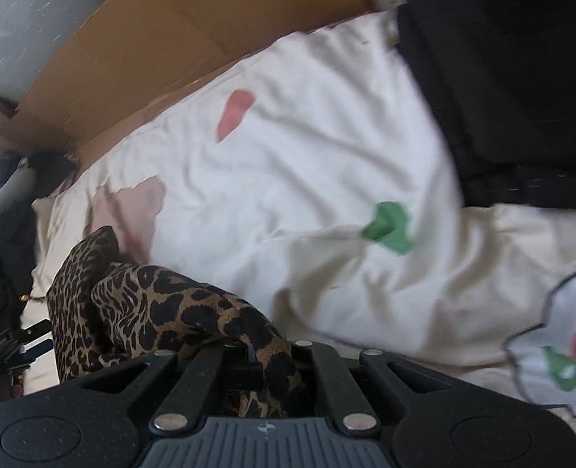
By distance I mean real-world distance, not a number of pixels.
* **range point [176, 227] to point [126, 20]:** 33.1 centimetres
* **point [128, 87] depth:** 49.9 centimetres
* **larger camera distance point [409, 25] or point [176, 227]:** Point [176, 227]
